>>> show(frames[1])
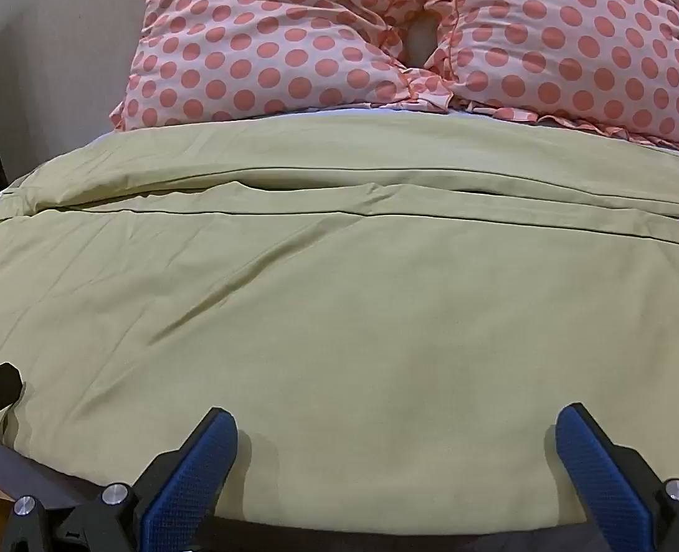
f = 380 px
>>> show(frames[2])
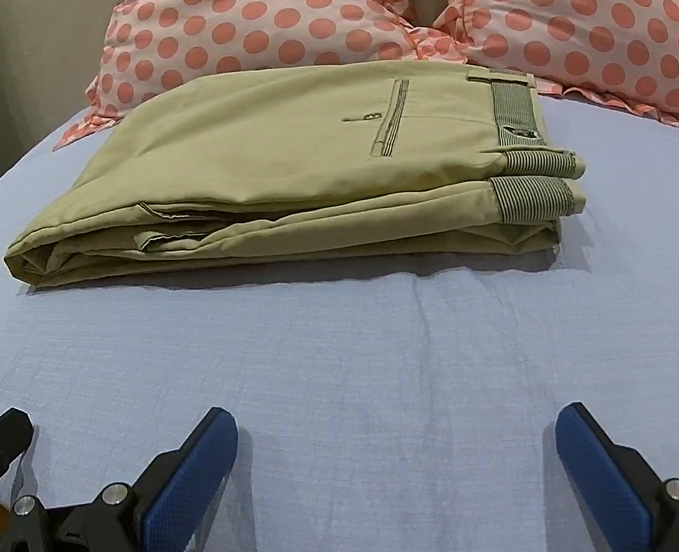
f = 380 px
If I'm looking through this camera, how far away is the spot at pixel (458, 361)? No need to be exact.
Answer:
Roughly 5 inches.
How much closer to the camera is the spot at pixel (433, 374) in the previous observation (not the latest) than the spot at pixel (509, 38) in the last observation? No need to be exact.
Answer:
7 inches.
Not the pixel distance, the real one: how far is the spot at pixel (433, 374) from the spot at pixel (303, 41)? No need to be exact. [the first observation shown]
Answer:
Roughly 18 inches.
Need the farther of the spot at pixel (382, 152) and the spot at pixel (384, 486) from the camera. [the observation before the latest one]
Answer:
The spot at pixel (382, 152).
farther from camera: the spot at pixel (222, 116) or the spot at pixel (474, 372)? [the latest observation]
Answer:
The spot at pixel (222, 116).
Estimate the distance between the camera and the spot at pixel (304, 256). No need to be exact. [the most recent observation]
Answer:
Roughly 6 inches.
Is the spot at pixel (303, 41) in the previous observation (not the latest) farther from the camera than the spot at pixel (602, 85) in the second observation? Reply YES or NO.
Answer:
YES.
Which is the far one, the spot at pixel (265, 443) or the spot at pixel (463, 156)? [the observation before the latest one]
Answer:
The spot at pixel (463, 156).
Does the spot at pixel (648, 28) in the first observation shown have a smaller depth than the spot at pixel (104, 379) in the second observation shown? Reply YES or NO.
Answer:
NO.
